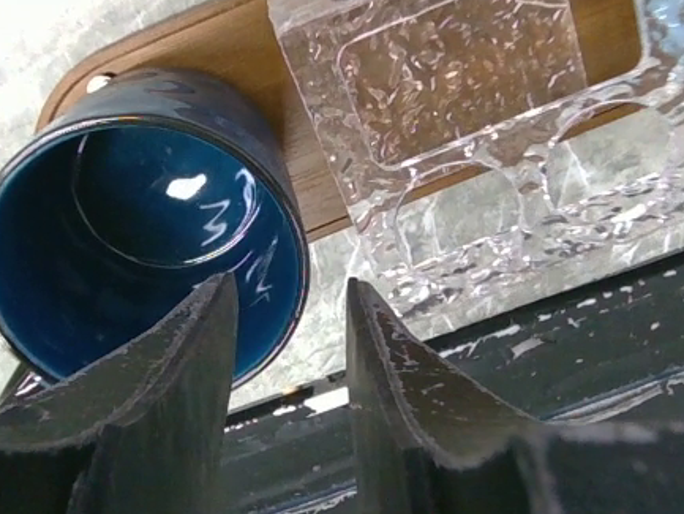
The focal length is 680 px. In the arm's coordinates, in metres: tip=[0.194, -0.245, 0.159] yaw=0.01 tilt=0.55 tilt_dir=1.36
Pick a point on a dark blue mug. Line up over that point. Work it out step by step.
Dark blue mug: pixel (141, 203)
Going straight down, the gripper lands at: (280, 232)
Error right in the picture: about -0.047 m
Error up in the picture: about -0.019 m (as if seen from straight overhead; perspective puts the point's pixel above the landing spot)
Picture right, in the arm's axes = (cos(yaw), sin(yaw)) = (cos(0.01), sin(0.01)) = (1.000, 0.010)
Picture up, in the arm's axes = (-sin(yaw), cos(yaw)) = (-0.010, 1.000)
Move = error right * picture right + error up * picture up = -0.047 * (1.000, 0.010) + (-0.019) * (-0.010, 1.000) = (-0.047, -0.019) m
Target = tip + move = (0.194, -0.245) + (-0.047, -0.019) = (0.147, -0.264) m
Length of the move = sqrt((-0.047)^2 + (-0.019)^2) = 0.051 m
Lined up before the move (within 0.02 m)? 0.051 >= 0.02, so no
